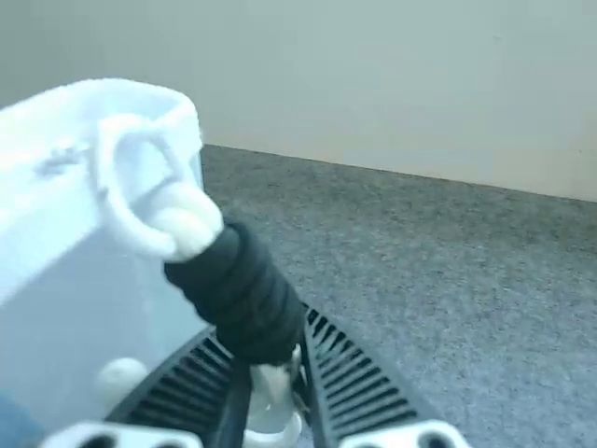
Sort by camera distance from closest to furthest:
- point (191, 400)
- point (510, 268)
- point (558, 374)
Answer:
point (191, 400), point (558, 374), point (510, 268)

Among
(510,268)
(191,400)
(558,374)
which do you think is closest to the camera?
(191,400)

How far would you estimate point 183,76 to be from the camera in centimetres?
47.7

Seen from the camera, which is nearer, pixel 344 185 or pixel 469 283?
pixel 469 283

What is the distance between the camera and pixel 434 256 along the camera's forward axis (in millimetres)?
383

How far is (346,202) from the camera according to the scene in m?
0.439

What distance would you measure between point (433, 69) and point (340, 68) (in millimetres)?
96

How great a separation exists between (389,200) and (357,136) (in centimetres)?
9.1

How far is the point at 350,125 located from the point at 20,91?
0.406 m

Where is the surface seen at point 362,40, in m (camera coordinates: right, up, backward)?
(0.053, 0.187, -0.429)

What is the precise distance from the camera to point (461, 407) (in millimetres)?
266

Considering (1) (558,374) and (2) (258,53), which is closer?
(1) (558,374)

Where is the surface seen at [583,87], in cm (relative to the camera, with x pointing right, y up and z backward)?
(27.7, 13.9, -42.7)

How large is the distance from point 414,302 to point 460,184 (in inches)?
8.41

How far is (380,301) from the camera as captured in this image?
0.331m

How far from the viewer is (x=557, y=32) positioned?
1.318ft

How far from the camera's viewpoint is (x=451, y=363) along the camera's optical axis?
0.292 m

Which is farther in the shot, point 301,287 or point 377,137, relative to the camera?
point 377,137

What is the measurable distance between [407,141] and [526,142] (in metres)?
0.129

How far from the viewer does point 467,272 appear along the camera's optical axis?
1.210 ft

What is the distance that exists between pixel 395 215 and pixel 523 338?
0.164m

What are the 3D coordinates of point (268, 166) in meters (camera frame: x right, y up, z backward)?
(-0.048, 0.066, -0.481)

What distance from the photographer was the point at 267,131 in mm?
502
